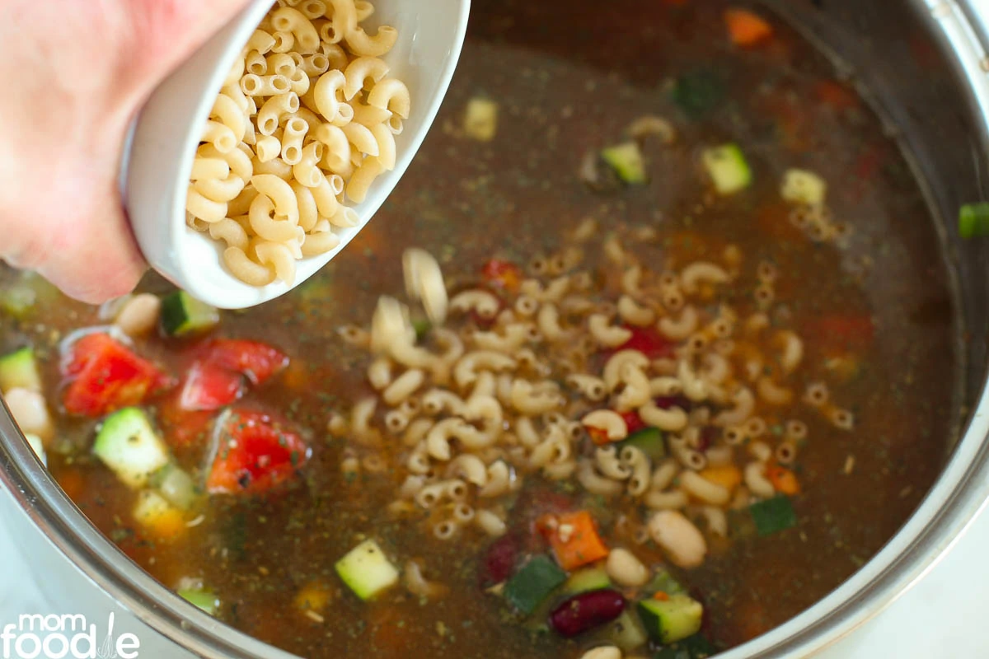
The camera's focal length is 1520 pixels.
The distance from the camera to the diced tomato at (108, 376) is 327 mm.
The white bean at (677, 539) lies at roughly 322 mm from the camera.
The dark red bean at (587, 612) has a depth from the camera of 311 mm.
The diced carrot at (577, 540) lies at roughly 322 mm from the camera.
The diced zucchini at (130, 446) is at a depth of 322 mm.
